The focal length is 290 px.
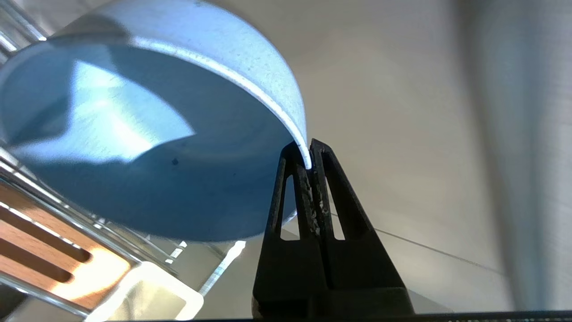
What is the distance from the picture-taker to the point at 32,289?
0.213 metres

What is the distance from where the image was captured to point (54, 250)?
21.3 cm

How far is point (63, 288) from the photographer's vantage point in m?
0.220

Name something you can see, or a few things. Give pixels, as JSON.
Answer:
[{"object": "light blue bowl", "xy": [134, 134]}]

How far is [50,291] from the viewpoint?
0.708 feet

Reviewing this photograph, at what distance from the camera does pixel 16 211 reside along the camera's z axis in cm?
20.1

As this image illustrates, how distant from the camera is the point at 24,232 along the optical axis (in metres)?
0.204
